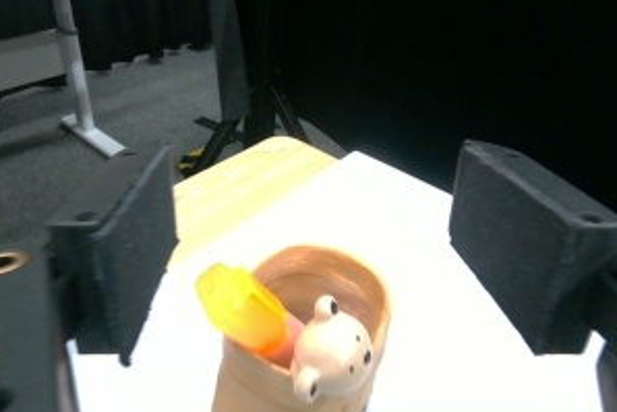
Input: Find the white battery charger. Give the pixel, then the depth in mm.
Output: No white battery charger in view
